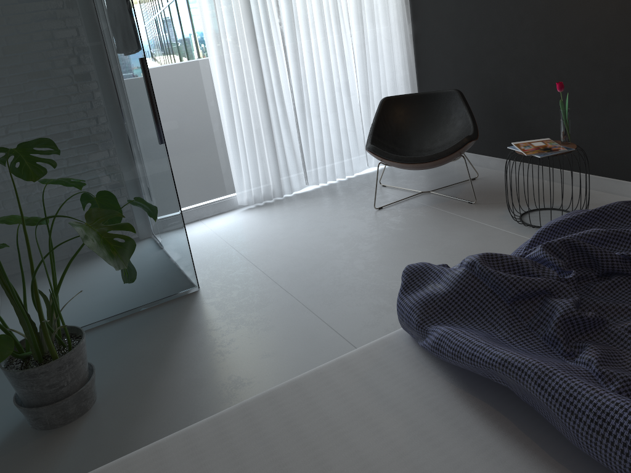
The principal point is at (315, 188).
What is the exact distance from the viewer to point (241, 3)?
4007mm

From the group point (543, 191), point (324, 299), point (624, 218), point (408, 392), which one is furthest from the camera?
point (543, 191)

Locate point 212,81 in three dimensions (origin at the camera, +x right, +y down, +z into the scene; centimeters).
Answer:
(-78, -80, 411)

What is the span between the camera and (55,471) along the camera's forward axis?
1835mm

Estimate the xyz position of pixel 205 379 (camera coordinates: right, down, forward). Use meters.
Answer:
(-0.45, 0.78, 2.21)

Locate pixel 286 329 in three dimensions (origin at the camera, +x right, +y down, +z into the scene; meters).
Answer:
(-0.13, 0.65, 2.48)

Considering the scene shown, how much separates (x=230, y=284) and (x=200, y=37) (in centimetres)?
195

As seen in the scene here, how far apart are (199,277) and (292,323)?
2.86 feet

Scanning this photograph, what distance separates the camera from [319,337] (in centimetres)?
238

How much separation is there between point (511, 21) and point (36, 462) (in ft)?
12.0

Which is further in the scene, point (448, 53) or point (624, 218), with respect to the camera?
point (448, 53)

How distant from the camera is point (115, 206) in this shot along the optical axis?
238 centimetres

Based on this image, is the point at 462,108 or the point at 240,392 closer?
the point at 240,392

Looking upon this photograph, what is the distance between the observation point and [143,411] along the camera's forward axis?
81.6 inches

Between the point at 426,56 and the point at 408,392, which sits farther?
the point at 426,56

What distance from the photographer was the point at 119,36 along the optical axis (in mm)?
2588

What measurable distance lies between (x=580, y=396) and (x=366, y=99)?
3832 mm

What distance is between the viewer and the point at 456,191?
12.9ft

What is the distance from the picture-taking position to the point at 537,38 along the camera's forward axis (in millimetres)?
3628

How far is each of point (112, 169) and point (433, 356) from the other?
6.25 ft

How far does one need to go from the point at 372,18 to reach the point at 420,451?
390 cm

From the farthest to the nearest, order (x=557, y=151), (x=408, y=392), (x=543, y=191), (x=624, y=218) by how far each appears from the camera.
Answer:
(x=543, y=191), (x=557, y=151), (x=624, y=218), (x=408, y=392)

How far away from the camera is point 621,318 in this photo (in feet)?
4.27
